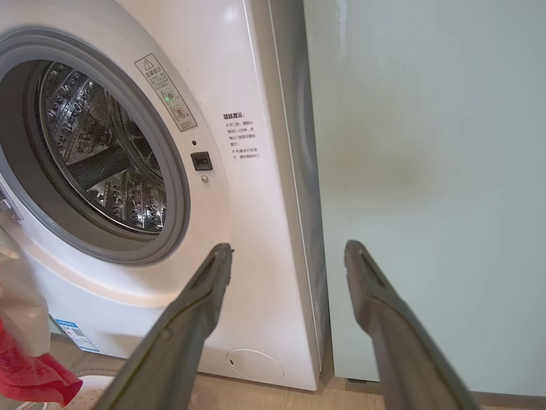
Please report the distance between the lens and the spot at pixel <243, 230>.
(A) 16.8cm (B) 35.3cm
B
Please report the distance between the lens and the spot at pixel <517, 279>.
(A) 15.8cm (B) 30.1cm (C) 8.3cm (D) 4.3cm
B
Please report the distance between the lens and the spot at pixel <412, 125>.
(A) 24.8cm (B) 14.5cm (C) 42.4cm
A
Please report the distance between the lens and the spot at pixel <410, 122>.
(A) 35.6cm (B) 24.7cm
B
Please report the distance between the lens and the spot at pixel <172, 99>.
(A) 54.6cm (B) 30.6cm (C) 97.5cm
B
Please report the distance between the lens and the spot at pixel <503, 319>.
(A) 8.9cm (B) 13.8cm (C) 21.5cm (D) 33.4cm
D
